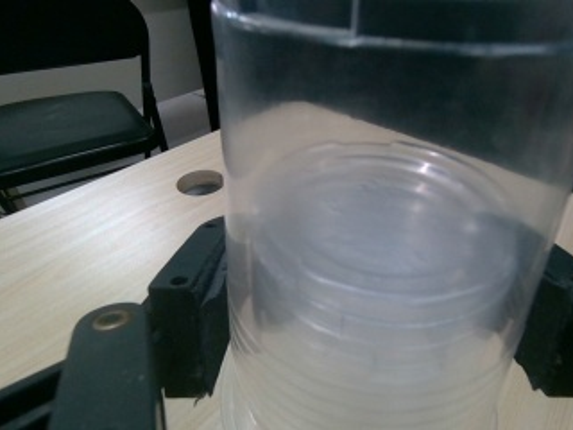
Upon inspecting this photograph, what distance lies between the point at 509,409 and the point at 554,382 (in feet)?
0.620

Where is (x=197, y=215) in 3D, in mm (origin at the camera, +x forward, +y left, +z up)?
(368, 81, -1)

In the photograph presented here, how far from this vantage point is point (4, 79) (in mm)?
1197

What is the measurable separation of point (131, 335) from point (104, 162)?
1.052m

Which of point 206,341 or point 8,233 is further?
point 8,233

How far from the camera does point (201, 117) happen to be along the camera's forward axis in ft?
5.696

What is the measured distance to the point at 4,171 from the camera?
89.5cm

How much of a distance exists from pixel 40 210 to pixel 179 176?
0.423 feet

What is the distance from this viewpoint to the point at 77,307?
11.22 inches

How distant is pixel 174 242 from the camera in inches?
13.35

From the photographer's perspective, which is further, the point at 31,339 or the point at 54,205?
the point at 54,205

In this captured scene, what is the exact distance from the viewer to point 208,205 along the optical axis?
0.381 meters

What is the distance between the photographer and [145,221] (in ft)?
1.187

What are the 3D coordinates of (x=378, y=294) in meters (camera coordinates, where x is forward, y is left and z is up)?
(0.059, -0.014, -0.012)

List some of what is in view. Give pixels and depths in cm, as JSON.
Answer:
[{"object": "cups", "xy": [371, 223], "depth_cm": 5.7}]

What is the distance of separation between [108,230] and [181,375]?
0.311 metres

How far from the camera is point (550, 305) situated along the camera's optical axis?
0.218 ft

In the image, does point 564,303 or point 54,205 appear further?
point 54,205
